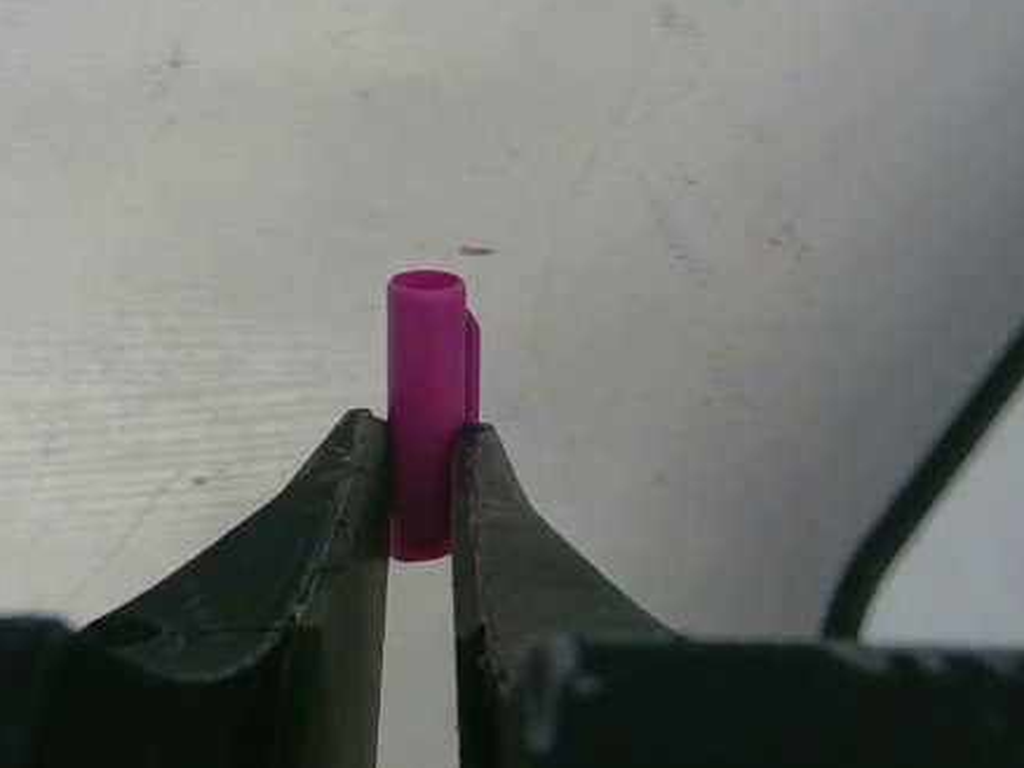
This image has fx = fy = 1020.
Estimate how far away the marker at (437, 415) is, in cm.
14.9
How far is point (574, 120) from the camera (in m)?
0.39
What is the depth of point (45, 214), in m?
0.34
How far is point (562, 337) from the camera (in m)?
0.37
